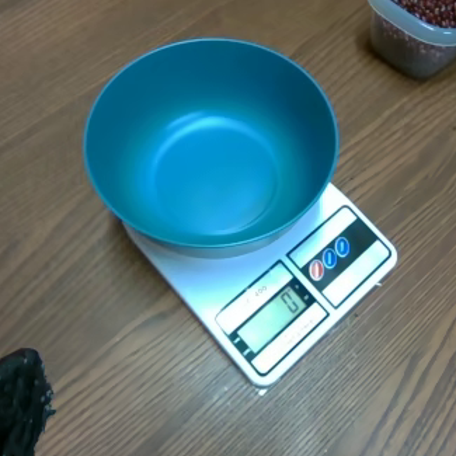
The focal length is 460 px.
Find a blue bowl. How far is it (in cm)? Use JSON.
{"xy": [211, 142], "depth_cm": 37.1}
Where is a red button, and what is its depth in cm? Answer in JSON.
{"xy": [317, 268], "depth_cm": 35.1}
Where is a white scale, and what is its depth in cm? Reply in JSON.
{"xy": [267, 296], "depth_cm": 33.8}
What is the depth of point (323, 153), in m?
0.319
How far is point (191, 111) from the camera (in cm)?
37.0
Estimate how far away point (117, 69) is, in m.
0.456
